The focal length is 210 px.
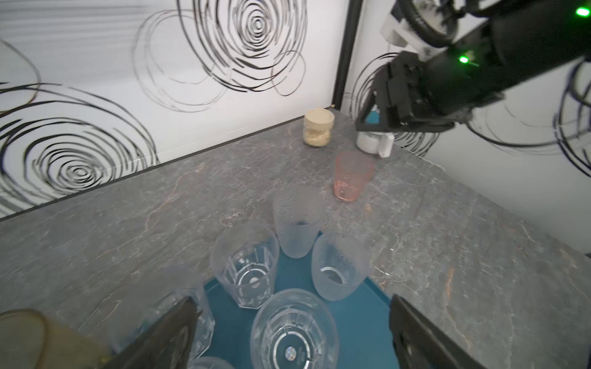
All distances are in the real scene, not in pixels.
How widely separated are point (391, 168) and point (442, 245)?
0.685 ft

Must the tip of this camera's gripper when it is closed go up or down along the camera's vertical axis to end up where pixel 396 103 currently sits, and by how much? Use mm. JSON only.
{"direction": "up", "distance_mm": 130}

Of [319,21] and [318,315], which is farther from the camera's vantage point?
[319,21]

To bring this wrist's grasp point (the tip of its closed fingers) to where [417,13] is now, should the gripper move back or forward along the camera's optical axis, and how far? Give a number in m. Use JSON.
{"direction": "forward", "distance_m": 0.077}

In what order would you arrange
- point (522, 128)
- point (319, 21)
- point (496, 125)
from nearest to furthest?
point (522, 128)
point (496, 125)
point (319, 21)

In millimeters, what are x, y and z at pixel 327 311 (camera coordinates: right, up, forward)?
(35, -120, 214)

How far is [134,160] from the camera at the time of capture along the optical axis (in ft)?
1.635

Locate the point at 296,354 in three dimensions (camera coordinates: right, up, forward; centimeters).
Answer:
(0.3, -19.8, 26.3)

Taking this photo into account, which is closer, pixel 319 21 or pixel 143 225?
pixel 143 225

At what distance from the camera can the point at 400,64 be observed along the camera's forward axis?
0.202 m

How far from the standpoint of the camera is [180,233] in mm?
377

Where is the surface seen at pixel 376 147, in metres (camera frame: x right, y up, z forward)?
(0.218, 0.100, 0.547)

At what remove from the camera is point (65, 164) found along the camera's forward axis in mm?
427

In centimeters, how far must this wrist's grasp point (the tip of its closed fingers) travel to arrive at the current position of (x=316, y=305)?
15.0

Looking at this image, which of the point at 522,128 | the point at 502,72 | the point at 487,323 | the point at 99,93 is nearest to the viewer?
the point at 502,72

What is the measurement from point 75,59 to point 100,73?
1.34 inches

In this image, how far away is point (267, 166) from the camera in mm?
514

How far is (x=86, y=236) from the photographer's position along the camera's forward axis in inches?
14.33

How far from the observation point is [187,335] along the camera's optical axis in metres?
0.085

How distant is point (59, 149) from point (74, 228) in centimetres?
16.0

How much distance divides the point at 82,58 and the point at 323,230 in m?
0.521

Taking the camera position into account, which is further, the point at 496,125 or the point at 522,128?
the point at 496,125

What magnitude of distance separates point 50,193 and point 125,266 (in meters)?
0.282

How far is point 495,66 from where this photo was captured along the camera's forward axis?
158 millimetres

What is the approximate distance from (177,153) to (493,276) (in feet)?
2.340

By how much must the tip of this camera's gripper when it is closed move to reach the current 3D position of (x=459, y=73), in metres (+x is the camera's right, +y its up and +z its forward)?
(0.143, 0.142, 0.083)

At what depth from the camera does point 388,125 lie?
22.5cm
